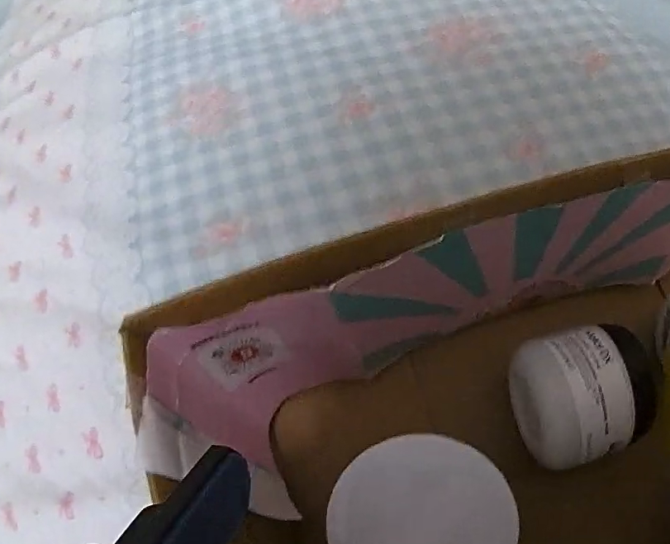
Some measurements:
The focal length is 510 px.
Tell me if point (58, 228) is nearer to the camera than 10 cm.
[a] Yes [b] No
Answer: b
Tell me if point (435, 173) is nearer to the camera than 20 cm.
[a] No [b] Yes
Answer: a
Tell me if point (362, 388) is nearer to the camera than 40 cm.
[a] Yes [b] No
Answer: a
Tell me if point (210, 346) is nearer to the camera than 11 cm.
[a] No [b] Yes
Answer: a
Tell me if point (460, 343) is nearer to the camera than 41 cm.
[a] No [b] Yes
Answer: b
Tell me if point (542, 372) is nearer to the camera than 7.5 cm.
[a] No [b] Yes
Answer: a
